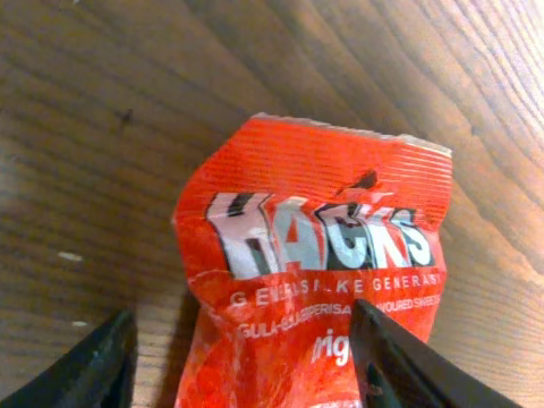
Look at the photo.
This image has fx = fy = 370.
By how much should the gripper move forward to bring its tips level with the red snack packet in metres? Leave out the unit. 0.028
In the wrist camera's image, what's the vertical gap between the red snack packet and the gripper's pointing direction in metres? 0.026 up
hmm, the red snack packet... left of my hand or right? right
